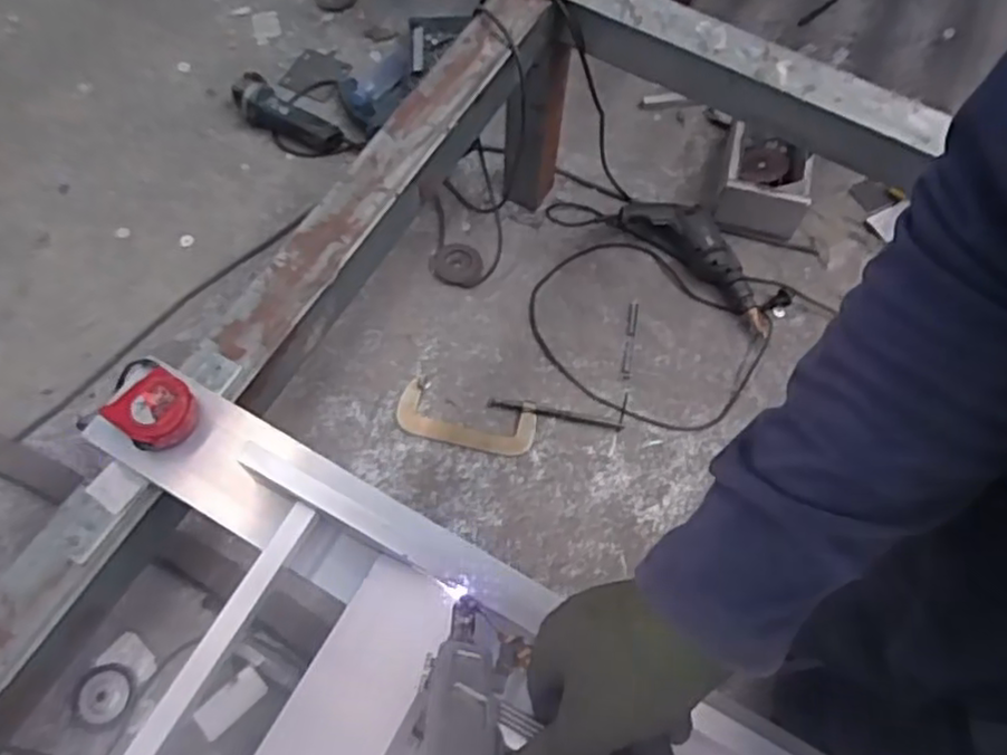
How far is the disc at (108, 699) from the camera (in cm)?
113.5
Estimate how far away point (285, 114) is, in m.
1.54
